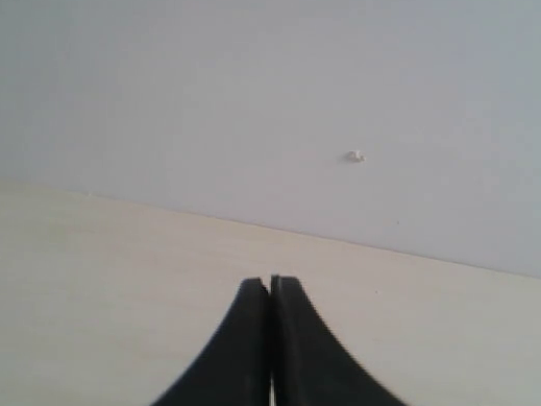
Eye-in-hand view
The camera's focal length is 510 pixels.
Report the point-to-point distance between the point at column 269, row 42 and the point at column 234, row 105. [mm] Answer in JSON.

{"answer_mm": 88}

Looking at this photo, what's the depth of the point at column 166, row 246? [mm] Answer in JSON.

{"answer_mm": 609}

Compute the norm of the vector from the point at column 58, row 360 to the point at column 310, row 137. [mm] Answer in JSON.

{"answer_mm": 375}

quick check: the point at column 126, row 252 or the point at column 58, row 360 closer to cam? Answer in JSON.

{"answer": "point at column 58, row 360"}

